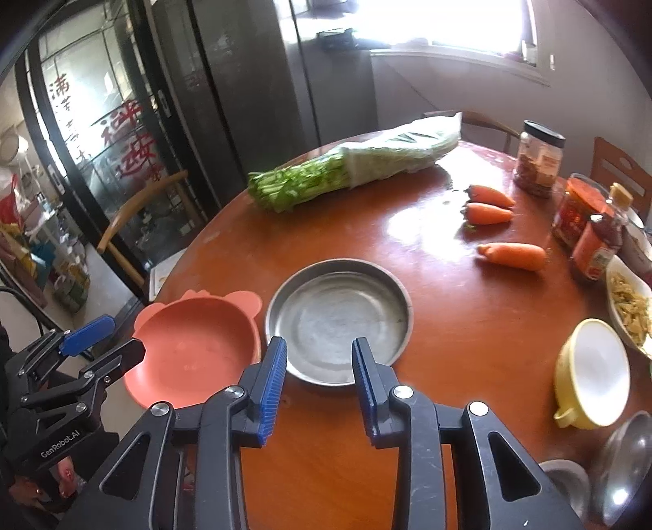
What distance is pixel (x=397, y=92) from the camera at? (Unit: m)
1.009m.
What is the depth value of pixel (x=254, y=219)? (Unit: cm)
39.7cm.
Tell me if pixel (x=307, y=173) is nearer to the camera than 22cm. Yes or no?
No.
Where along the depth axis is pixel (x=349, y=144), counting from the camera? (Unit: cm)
34.1cm.
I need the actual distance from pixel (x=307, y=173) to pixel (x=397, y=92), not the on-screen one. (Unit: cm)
113.1cm.
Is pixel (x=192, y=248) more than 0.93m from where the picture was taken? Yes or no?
No.
